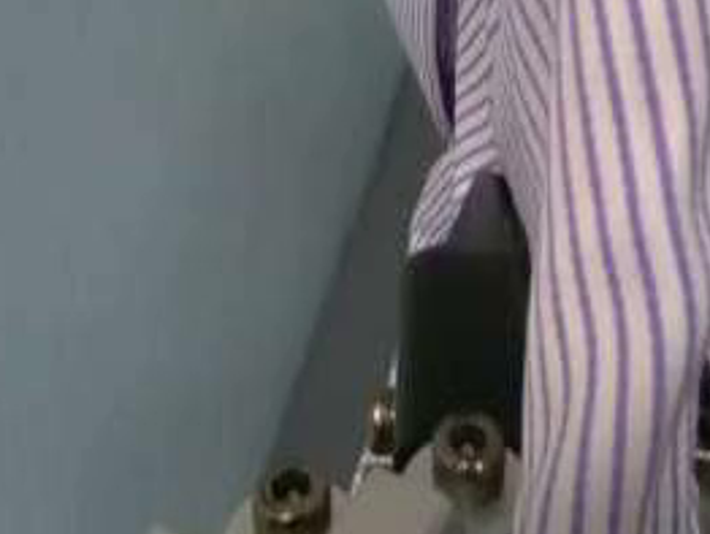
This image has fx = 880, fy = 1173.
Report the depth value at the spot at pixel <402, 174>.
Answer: Looking through the camera, the spot at pixel <402, 174> is about 27.7 inches away.
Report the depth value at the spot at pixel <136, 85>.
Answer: Looking through the camera, the spot at pixel <136, 85> is about 21.8 inches away.
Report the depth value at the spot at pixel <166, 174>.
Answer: Looking through the camera, the spot at pixel <166, 174> is about 22.7 inches away.
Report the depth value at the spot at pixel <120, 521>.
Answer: Looking through the camera, the spot at pixel <120, 521> is about 22.0 inches away.
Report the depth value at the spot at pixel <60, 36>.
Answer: Looking through the camera, the spot at pixel <60, 36> is about 20.0 inches away.
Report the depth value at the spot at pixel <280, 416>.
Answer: Looking through the camera, the spot at pixel <280, 416> is about 26.7 inches away.
